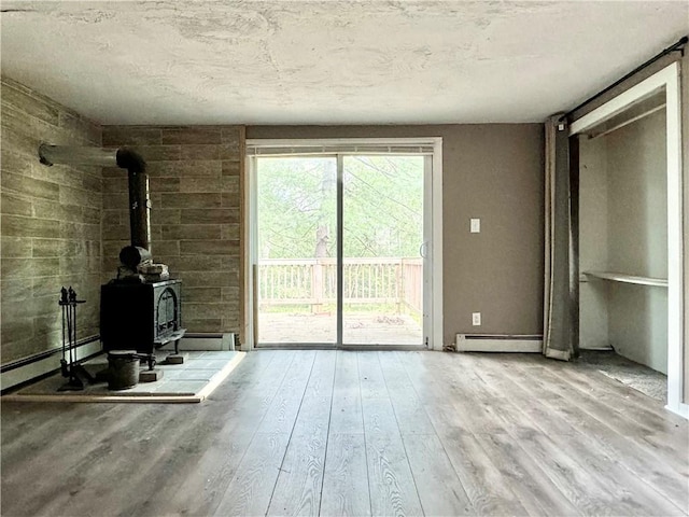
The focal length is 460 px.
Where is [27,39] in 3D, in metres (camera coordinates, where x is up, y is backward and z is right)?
(1.19, -2.53, -1.72)

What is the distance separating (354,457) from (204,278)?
9.05 ft

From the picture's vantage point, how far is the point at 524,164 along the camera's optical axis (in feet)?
14.3

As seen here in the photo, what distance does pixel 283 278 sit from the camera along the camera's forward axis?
460 centimetres

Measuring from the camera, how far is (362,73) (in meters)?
3.04

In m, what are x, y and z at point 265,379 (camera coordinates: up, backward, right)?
(-0.89, -3.40, -0.58)

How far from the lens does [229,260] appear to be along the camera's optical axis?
14.4 feet

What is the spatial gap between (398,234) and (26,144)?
310cm

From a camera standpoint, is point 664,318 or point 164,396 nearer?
point 164,396

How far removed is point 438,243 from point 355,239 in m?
0.79

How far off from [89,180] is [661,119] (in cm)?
485

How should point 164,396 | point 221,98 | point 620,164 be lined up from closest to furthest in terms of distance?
point 164,396 → point 221,98 → point 620,164

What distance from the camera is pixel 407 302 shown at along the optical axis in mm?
4602

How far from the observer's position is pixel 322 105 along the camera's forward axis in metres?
3.73

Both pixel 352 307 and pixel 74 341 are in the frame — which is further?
pixel 352 307

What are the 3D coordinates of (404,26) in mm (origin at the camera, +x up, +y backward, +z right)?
(1188, -2379, 306)

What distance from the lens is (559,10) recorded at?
222cm

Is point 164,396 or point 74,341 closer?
point 164,396

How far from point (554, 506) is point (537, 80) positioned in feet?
8.76

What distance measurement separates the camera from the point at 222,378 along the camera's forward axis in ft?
11.2

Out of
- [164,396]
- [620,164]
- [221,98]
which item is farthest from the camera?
[620,164]

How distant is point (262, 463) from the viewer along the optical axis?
2.03 metres

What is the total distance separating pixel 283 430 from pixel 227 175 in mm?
2696
